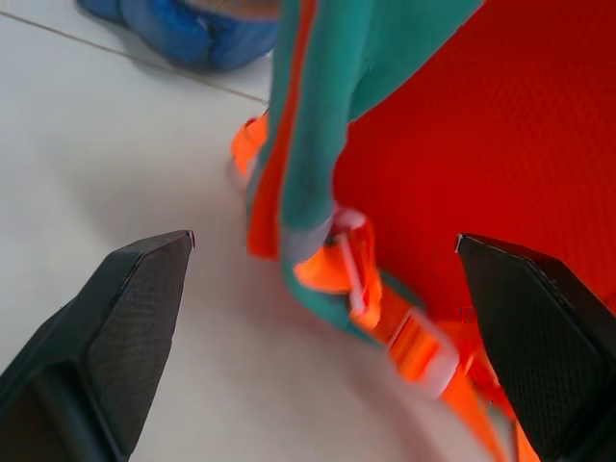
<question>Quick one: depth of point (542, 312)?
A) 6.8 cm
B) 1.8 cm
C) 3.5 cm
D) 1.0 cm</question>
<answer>A)</answer>
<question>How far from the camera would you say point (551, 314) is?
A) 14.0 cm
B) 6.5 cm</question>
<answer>B)</answer>
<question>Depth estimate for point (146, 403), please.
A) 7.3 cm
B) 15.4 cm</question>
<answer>A)</answer>
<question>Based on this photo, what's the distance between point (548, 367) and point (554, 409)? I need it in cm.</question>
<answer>0.7 cm</answer>
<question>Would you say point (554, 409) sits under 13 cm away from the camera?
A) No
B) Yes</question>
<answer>B)</answer>
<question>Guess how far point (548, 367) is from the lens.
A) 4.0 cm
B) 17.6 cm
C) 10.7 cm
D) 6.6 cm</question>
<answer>D)</answer>
